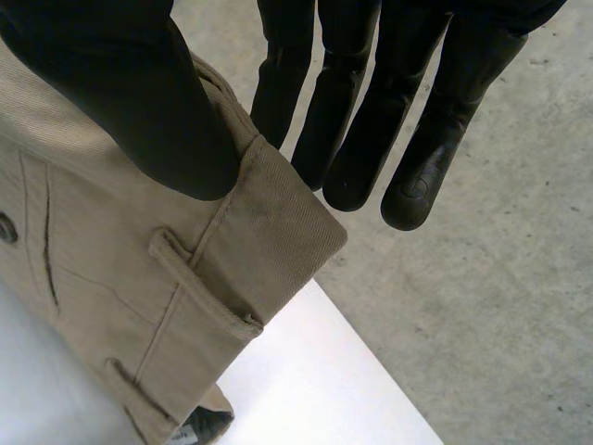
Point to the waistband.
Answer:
(270,233)

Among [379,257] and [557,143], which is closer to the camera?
[557,143]

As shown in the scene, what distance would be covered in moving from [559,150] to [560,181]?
0.166 feet

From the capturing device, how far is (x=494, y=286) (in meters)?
0.649

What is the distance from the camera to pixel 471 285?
665 mm

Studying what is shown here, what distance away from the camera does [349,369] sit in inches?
25.18

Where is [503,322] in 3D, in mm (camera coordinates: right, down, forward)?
(374, 183, 644)

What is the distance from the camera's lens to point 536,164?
2.010 feet

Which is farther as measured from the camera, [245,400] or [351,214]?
[351,214]

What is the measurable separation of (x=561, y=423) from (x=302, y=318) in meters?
0.471

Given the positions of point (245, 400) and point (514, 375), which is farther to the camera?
point (514, 375)

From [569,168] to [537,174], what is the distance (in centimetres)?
4.4

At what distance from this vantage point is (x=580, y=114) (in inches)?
22.96

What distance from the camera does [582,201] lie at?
1.929 ft

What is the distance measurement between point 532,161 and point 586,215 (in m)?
0.119

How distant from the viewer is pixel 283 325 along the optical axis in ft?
1.921

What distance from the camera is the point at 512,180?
62.8 centimetres

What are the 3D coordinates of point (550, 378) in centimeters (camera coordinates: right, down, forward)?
(44.0, 27.2, 61.8)
